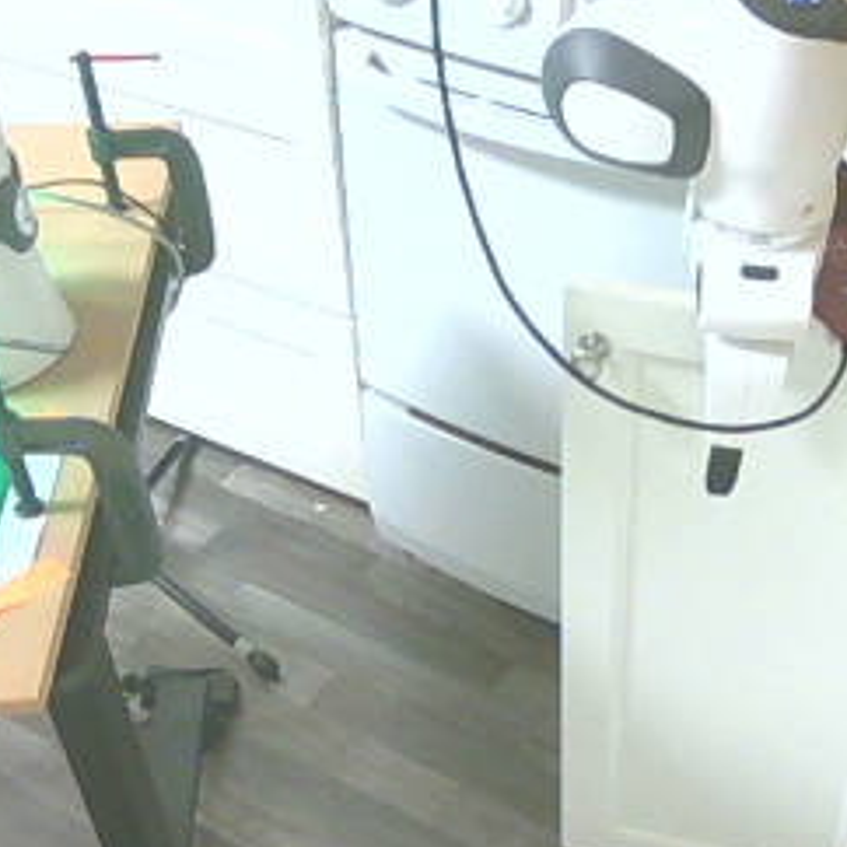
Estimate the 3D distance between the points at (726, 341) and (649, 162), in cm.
11.1
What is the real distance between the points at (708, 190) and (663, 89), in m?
0.074
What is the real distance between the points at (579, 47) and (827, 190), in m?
0.164
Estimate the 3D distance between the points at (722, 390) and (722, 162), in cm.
13.1
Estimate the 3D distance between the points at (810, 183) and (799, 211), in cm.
1.8
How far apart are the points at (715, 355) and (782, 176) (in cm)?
10.8
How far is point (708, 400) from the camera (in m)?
0.803
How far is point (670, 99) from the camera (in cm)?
73.9
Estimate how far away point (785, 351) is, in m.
0.788
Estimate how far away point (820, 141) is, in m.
0.748
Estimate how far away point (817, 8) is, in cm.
71.8
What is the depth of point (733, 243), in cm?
79.3
